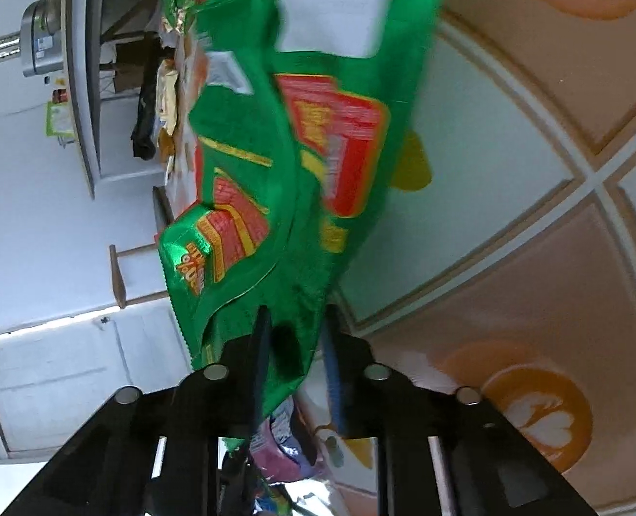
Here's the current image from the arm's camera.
**Say the depth of the spot at pixel (89, 150).
A) 0.37 m
B) 0.17 m
C) 1.73 m
D) 0.80 m**
D

**Between the spot at pixel (54, 297) and the spot at pixel (461, 369), what's the distance?
A) 1.38 m
B) 2.00 m**
B

**What is the distance between the camera and the spot at pixel (450, 21)?
A) 0.06 m
B) 0.12 m
C) 0.03 m
D) 0.02 m**
A

**Tell me the distance between the camera and the spot at pixel (461, 369).
A) 0.47 m
B) 0.09 m
C) 0.15 m
D) 0.27 m**
B

**For this image, determine the depth of the spot at pixel (111, 371).
A) 1.01 m
B) 0.70 m
C) 0.48 m
D) 1.45 m**
D

